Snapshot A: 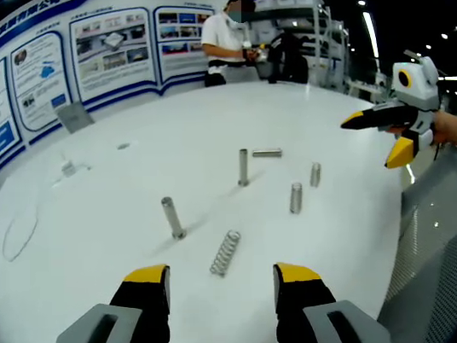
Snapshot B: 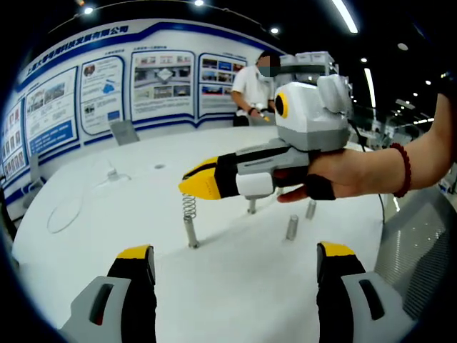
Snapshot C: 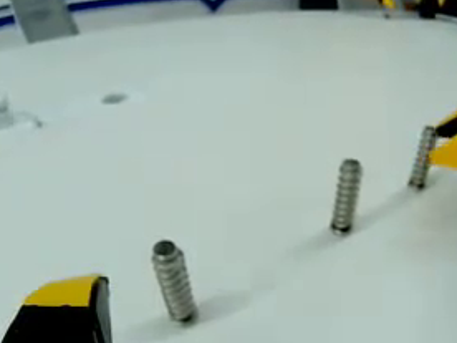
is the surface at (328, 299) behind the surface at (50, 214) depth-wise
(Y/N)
N
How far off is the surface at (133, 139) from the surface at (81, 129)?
Roughly 79 mm
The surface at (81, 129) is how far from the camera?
Roughly 396 mm
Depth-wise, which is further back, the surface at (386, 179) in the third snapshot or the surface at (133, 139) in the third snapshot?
The surface at (133, 139) in the third snapshot
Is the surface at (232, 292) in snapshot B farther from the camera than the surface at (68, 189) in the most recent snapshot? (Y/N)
N
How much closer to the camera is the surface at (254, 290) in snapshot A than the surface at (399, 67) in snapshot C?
440 mm
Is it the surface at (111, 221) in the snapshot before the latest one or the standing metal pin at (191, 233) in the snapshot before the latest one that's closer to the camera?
The standing metal pin at (191, 233) in the snapshot before the latest one
